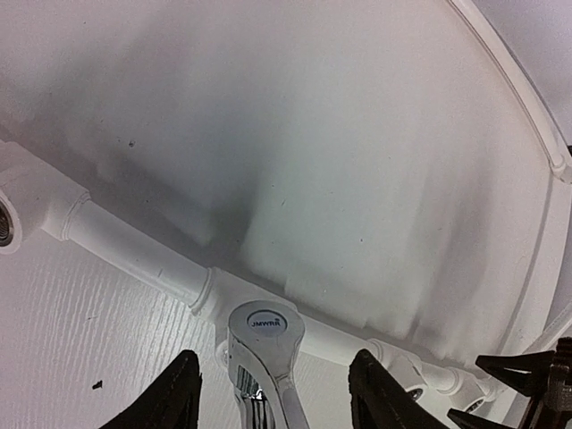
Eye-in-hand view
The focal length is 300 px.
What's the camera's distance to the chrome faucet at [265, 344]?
9.6 centimetres
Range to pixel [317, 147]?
21.6 centimetres
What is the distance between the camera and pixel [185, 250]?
18.6 centimetres
